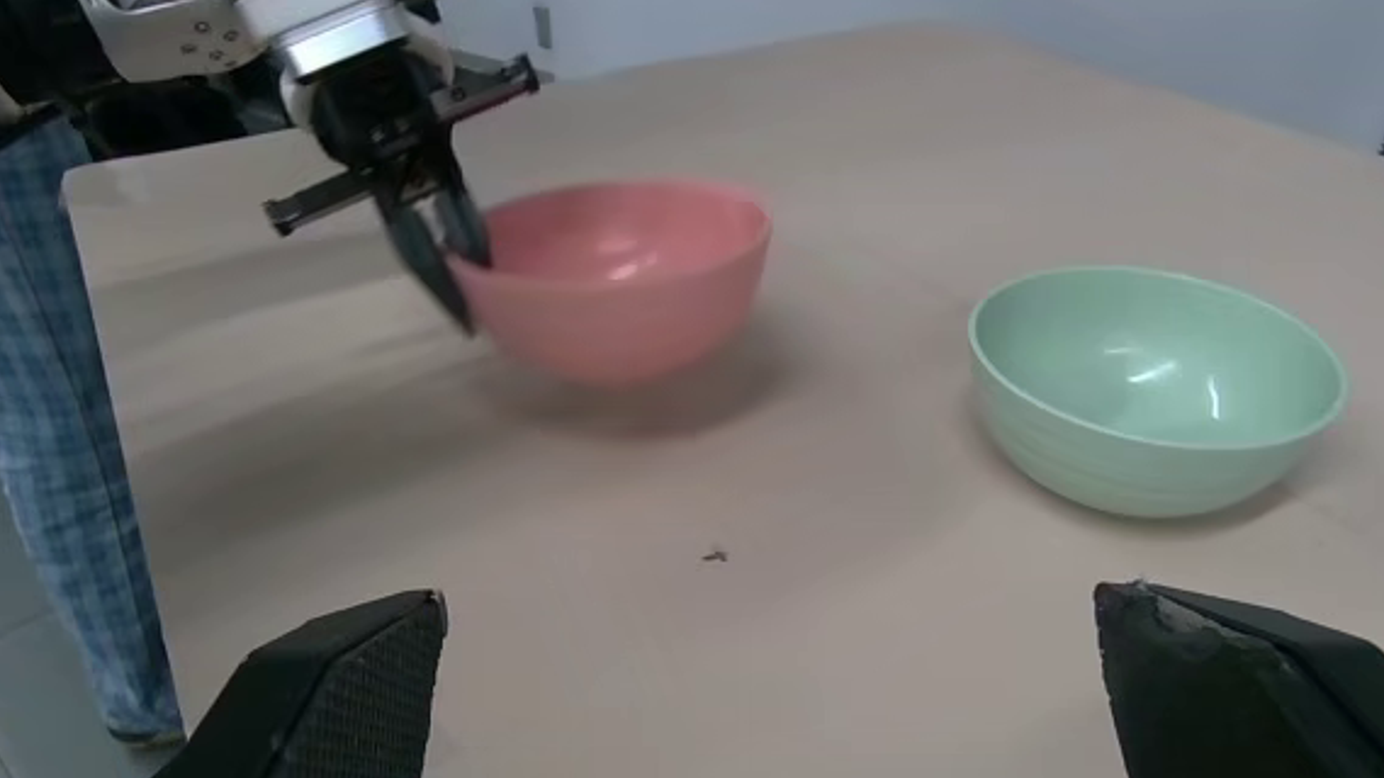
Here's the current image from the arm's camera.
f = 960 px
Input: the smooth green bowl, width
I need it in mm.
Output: approximately 131 mm
